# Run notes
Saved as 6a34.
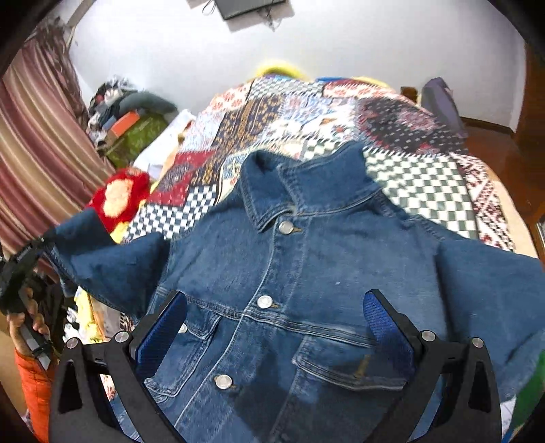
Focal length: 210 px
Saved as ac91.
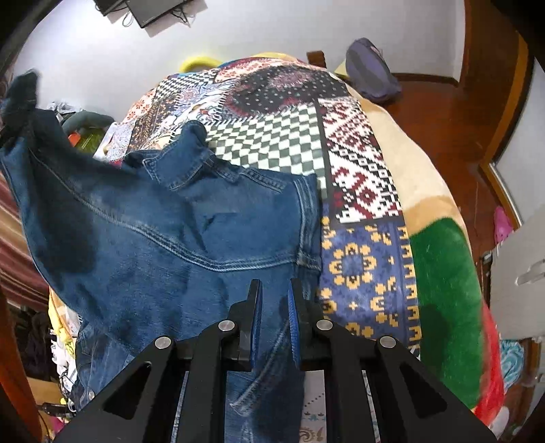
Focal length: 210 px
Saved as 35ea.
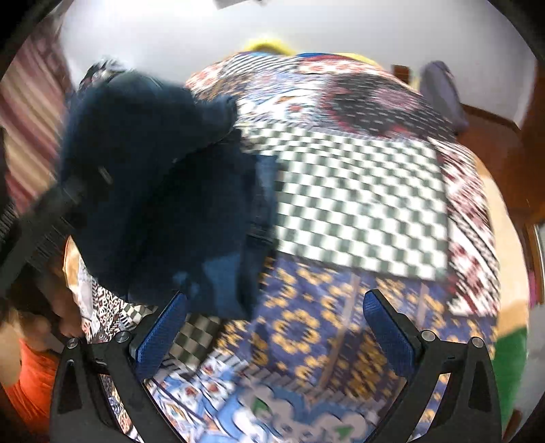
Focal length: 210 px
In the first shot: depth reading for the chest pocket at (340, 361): 6 inches
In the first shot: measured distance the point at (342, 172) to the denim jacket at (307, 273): 5 inches
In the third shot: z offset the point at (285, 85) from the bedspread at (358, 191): 5 inches
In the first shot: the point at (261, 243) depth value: 11 inches
